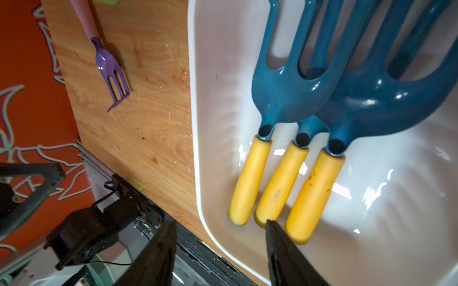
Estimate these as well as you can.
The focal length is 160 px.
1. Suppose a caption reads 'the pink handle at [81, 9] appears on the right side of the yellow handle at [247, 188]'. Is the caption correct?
no
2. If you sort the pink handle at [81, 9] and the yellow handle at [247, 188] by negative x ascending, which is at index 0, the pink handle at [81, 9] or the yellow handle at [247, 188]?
the yellow handle
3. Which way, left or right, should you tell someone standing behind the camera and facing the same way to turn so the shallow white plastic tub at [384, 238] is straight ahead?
right
